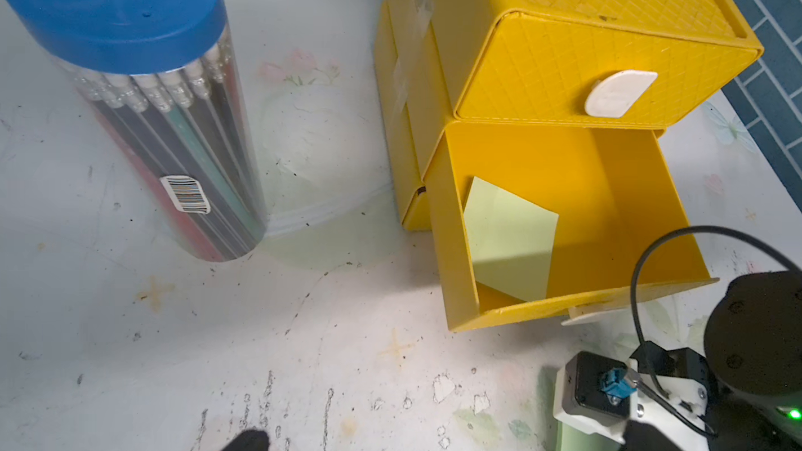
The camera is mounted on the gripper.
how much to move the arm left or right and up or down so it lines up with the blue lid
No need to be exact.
left 114 millimeters, up 90 millimeters
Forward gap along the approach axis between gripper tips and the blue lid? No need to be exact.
93 millimeters
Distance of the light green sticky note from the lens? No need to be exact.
294 millimeters
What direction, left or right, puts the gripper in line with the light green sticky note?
right
